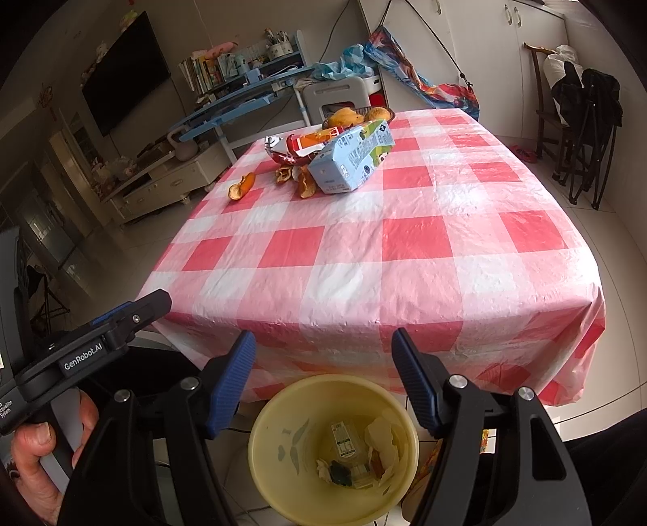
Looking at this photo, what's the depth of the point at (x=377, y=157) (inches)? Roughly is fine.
Around 11 in

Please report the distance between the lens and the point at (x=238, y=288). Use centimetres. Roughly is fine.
Around 21 cm

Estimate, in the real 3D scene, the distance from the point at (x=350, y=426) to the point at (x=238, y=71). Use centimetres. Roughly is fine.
Around 177 cm

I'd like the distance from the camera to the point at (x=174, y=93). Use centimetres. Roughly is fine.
Around 125 cm

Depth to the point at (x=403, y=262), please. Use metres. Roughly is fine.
Around 0.18 m

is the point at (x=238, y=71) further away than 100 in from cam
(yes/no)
No

